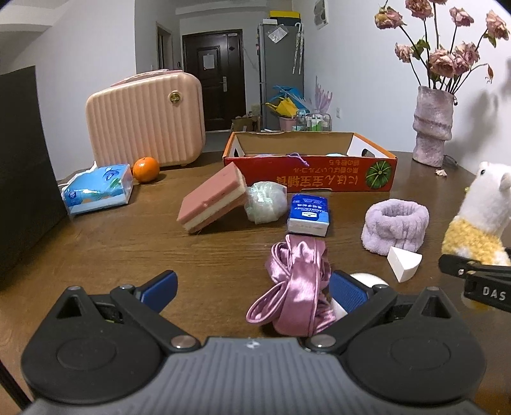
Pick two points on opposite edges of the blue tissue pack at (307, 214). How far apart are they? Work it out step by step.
True size ~ 5.3 cm
Edge pixels: (290, 212), (329, 217)
Apparent size = sqrt((329 - 290)**2 + (217 - 212)**2) = 39 px
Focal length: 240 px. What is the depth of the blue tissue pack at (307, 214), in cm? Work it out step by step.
Distance from the camera = focal length * true size / apparent size = 240 * 5.3 / 39 = 32.6 cm
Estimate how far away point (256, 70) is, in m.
4.113
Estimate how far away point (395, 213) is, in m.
0.283
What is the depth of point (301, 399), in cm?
3.8
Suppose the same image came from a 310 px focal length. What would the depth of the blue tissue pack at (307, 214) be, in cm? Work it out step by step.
Distance from the camera = focal length * true size / apparent size = 310 * 5.3 / 39 = 42.1 cm
